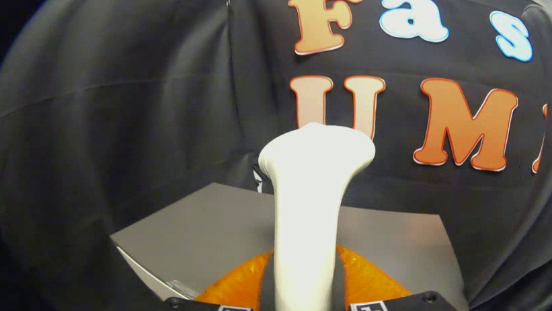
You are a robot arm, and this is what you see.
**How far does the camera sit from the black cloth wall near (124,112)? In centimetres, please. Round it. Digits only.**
52

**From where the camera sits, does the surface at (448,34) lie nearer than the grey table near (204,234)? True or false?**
False.

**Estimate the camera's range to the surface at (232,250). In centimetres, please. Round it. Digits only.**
27

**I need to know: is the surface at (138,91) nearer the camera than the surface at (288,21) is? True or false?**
True.

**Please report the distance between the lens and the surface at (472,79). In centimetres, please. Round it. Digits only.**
43

